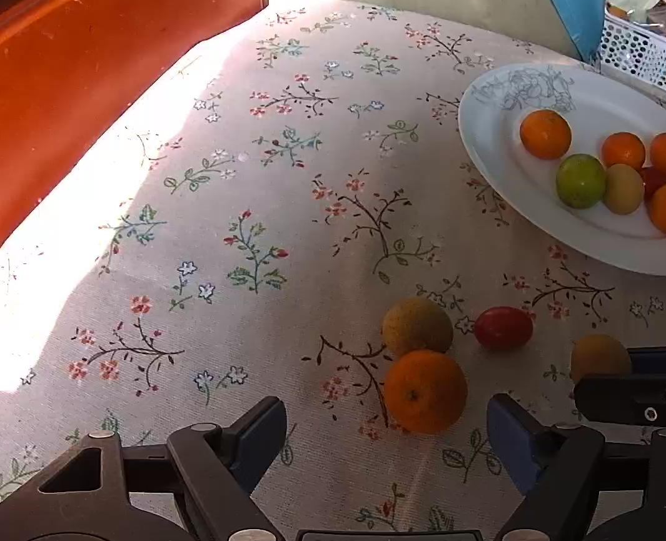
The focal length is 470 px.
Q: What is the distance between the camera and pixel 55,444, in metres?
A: 0.173m.
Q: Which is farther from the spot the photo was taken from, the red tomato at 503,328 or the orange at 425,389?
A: The red tomato.
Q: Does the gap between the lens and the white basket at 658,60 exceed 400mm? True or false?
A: True.
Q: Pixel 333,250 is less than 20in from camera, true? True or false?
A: True.
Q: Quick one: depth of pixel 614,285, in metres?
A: 0.215m.
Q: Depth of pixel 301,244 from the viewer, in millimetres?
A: 239mm.
